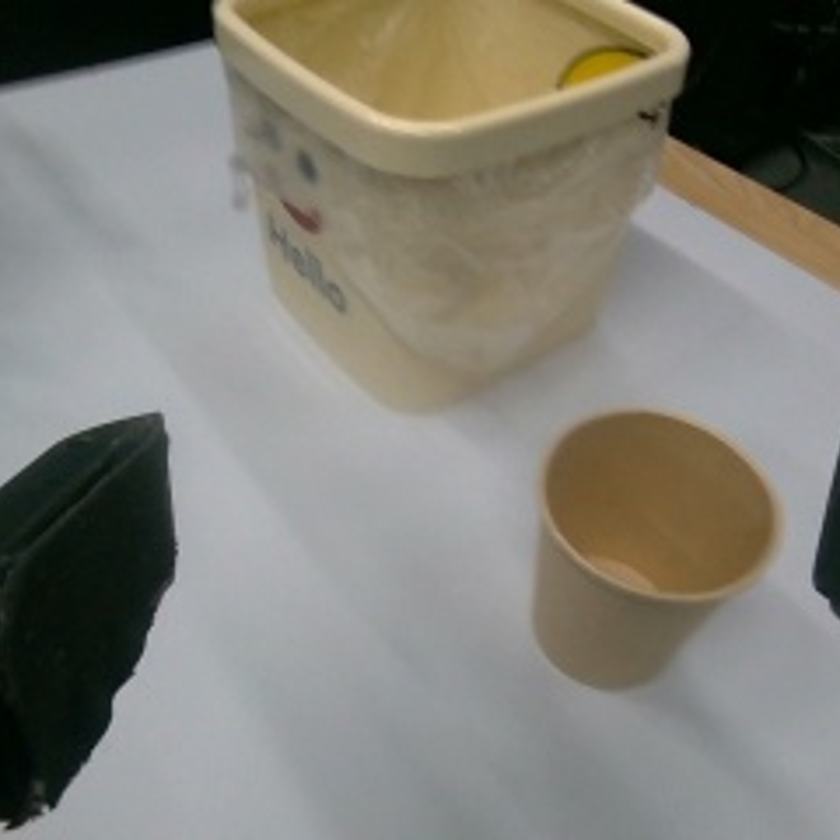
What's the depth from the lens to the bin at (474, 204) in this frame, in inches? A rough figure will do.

11 inches

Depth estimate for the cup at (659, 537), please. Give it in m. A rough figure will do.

0.29 meters

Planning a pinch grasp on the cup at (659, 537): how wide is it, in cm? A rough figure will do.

9 centimeters

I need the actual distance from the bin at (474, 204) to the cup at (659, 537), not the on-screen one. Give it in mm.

142 millimeters

